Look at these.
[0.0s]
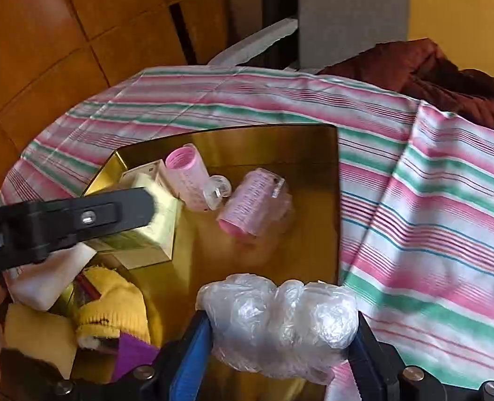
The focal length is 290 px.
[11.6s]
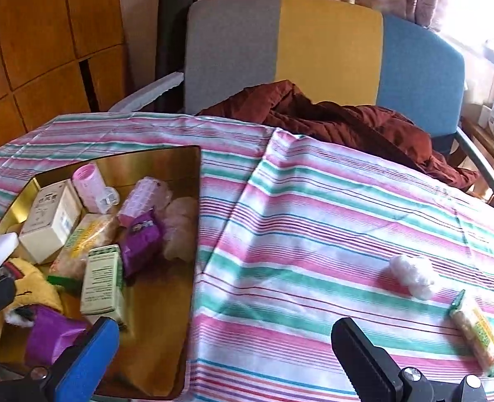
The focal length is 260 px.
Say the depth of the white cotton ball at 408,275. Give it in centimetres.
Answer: roughly 20.7 cm
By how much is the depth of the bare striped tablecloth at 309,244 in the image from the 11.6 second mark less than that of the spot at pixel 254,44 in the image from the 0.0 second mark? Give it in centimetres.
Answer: 47.4 cm
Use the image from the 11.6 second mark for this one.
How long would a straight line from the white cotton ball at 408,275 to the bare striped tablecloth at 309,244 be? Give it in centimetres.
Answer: roughly 11.1 cm
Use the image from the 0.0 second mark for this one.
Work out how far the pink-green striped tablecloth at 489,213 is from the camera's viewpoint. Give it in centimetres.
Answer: roughly 21.1 cm
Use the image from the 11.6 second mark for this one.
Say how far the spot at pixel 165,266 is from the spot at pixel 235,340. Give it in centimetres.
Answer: roughly 10.1 cm
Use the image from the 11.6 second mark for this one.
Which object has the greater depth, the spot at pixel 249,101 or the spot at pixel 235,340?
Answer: the spot at pixel 249,101
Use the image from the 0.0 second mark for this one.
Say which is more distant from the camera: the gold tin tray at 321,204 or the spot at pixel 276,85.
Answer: the spot at pixel 276,85
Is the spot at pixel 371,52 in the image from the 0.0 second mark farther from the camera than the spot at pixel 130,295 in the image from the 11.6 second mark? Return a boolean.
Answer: true
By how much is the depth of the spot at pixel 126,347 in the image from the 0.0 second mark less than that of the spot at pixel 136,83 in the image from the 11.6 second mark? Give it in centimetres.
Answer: 113.5 cm
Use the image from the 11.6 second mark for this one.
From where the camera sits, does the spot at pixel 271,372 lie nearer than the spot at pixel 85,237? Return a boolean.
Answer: true
